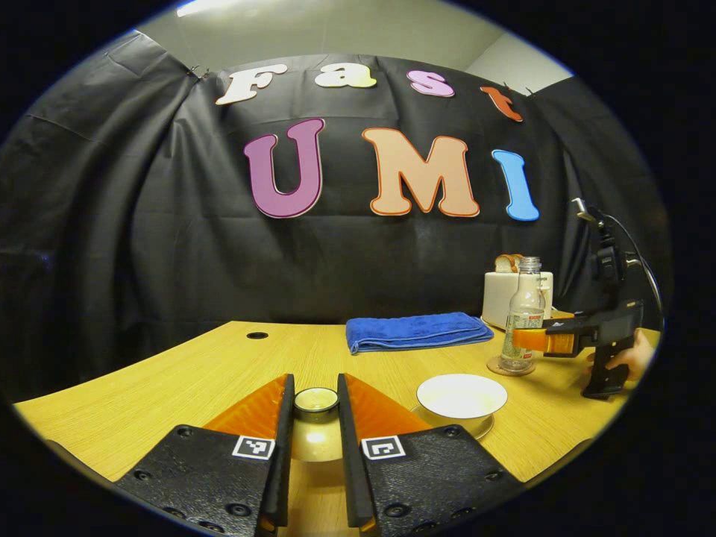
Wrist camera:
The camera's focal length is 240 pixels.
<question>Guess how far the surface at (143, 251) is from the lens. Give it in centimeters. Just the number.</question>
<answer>41.3</answer>
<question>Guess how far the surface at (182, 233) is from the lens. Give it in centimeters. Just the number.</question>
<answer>51.6</answer>
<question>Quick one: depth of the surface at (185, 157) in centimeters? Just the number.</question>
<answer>50.4</answer>
